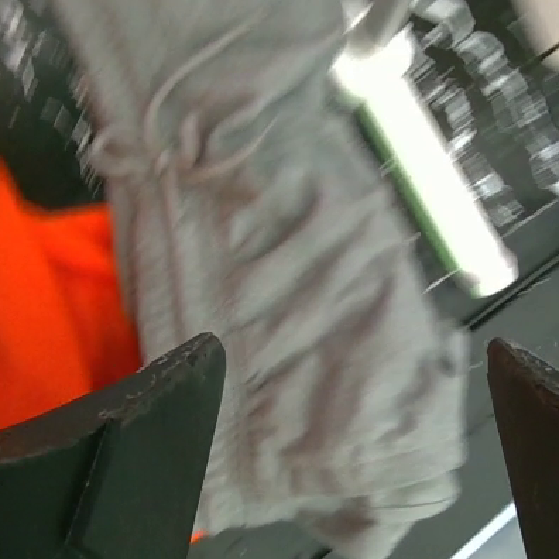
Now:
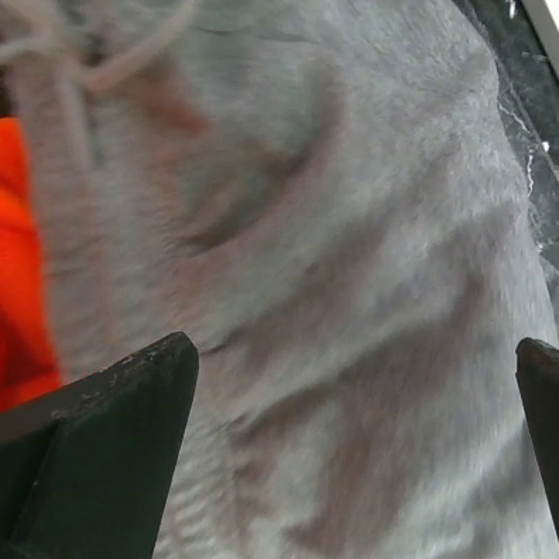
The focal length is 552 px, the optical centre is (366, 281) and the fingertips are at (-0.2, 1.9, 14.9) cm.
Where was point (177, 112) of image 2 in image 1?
[240, 192]
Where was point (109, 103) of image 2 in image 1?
[193, 190]
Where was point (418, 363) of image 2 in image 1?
[360, 326]
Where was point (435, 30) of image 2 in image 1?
[355, 170]
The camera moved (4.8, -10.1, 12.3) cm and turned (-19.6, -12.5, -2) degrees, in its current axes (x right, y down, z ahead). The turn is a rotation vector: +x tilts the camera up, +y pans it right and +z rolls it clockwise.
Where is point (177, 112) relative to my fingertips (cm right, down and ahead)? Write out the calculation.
In image 1: (240, 192)
Lens distortion: small
With the camera's turn undone = (240, 192) rotated by (19.6, 12.5, 2) degrees = (363, -20)
Disparity in x = 363 - 177 = 186 px
Pixels from centre = 363 - 366 = -3 px
Depth = (focal length * move right - pixels from centre * move ahead) / disparity = (552 * 4.8 - (-3) * 12.3) / 186 = (2649.6 - (-36.9)) / 186 = 2686.5 / 186 = 14.4 cm
Right of the camera = (x - centre x) * depth / focal length = (177 - 366) * 14.4 / 552 = -4.9 cm
Down from the camera = (y - centre y) * depth / focal length = (112 - 281) * 14.4 / 552 = -4.4 cm
Offset = (right, down, depth) - fingertips = (-4.9, -4.4, 14.4) - (-0.2, 1.9, 14.9) = (-4.7, -6.3, -0.5) cm
Would closing now pinch that exact spot? no
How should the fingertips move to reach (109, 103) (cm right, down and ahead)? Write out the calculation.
In image 1: (193, 190)
Lens distortion: small
With the camera's turn undone = (193, 190) rotated by (19.6, 12.5, 2) degrees = (314, -20)
Disparity in x = 314 - 109 = 205 px
Pixels from centre = 314 - 366 = -52 px
Depth = (focal length * move right - pixels from centre * move ahead) / disparity = (552 * 4.8 - (-52) * 12.3) / 205 = (2649.6 - (-639.6)) / 205 = 3289.2 / 205 = 16.0 cm
Right of the camera = (x - centre x) * depth / focal length = (109 - 366) * 16.0 / 552 = -7.4 cm
Down from the camera = (y - centre y) * depth / focal length = (103 - 281) * 16.0 / 552 = -5.2 cm
Offset = (right, down, depth) - fingertips = (-7.4, -5.2, 16.0) - (-0.2, 1.9, 14.9) = (-7.2, -7.1, 1.1) cm
Would closing now pinch that exact spot? no
